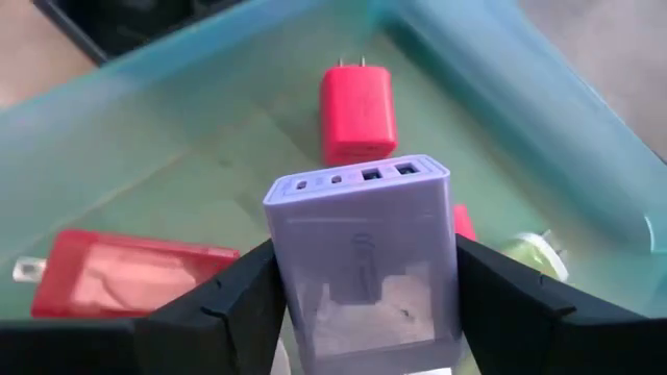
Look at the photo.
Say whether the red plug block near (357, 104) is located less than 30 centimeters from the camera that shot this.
Yes.
